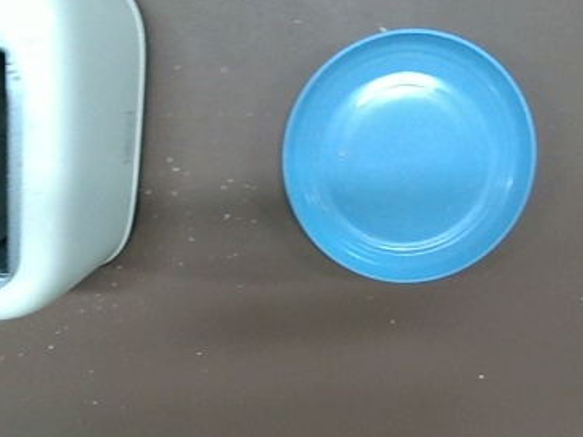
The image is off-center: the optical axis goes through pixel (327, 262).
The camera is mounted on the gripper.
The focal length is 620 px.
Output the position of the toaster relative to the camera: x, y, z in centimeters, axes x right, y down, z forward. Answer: -15.8, -11.8, 32.5
